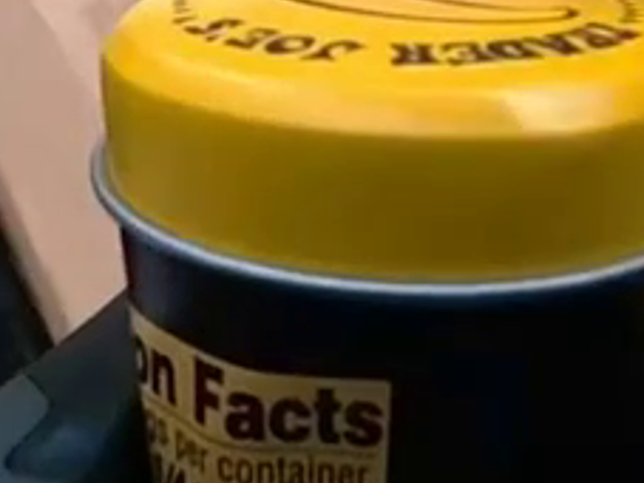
camera to pixel (245, 80) distance pls
Answer in a sentence. Pixel (245, 80) sits about 57 mm away.
camera to the yellow lid @ (412, 112) distance pls
Answer in a sentence. The yellow lid @ (412, 112) sits about 54 mm away.
camera to pixel (168, 481) distance pls
Answer in a sentence. Pixel (168, 481) sits about 73 mm away.
camera to pixel (330, 481) distance pls
Answer in a sentence. Pixel (330, 481) sits about 66 mm away.
camera to pixel (387, 115) distance pls
Answer in a sentence. Pixel (387, 115) sits about 54 mm away.
